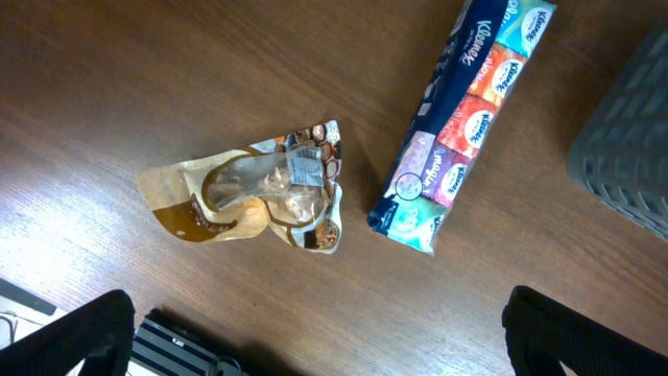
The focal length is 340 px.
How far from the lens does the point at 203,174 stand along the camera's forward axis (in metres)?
0.37

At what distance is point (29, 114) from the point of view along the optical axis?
385mm

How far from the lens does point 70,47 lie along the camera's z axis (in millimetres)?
374

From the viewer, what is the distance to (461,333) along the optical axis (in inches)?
16.40

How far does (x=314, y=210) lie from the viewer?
344 mm

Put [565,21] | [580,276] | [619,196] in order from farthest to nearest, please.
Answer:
[580,276] → [565,21] → [619,196]

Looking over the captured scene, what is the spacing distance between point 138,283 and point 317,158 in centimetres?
27.0

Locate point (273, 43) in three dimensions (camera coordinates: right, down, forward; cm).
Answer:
(-6.8, -16.0, 37.1)

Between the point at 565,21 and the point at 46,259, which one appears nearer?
the point at 565,21

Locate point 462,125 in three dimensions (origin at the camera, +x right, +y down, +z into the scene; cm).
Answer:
(12.2, -6.0, 32.3)

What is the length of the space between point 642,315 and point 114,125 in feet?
2.20

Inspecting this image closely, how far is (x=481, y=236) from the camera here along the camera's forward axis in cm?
39.9

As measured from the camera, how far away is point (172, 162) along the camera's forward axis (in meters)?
0.39

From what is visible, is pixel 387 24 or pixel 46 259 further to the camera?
pixel 46 259

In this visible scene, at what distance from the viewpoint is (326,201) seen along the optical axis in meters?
0.35

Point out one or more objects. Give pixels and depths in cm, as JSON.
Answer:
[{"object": "Kleenex tissue pack", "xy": [458, 119], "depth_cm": 32.2}, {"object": "crumpled brown snack bag", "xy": [256, 196], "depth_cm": 34.8}]

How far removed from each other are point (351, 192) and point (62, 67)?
1.166 ft

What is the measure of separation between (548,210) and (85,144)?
0.55 metres
